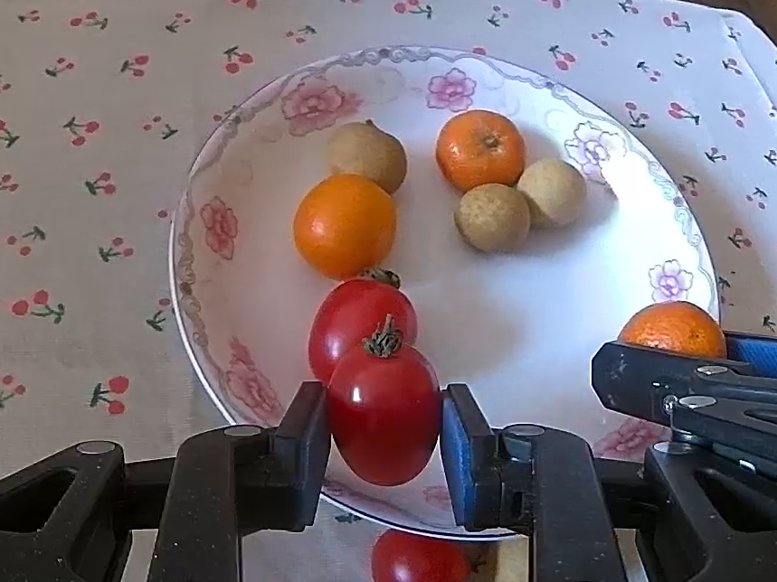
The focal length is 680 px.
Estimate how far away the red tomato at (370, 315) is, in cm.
20.0
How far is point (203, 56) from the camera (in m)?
0.295
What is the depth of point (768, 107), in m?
0.341
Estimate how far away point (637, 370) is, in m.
0.170
